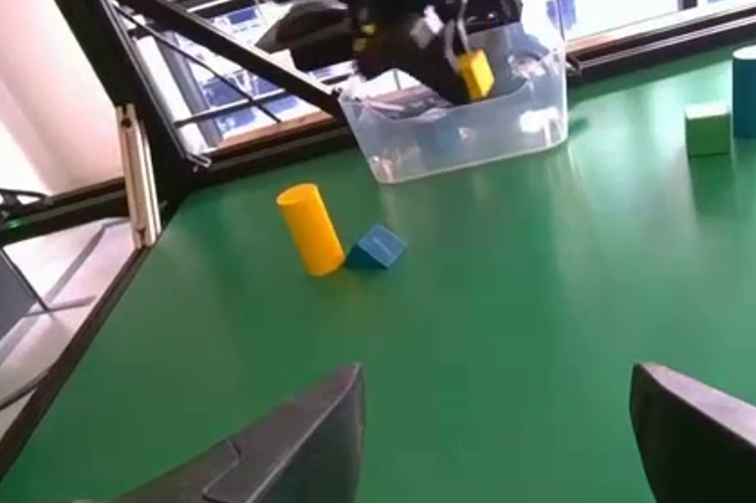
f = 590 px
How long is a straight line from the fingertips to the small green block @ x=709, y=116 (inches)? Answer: The gap is 15.9 inches.
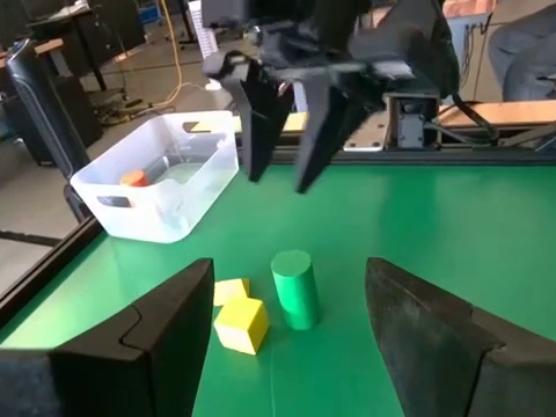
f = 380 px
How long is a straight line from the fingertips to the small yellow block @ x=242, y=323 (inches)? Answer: The gap is 7.1 inches.
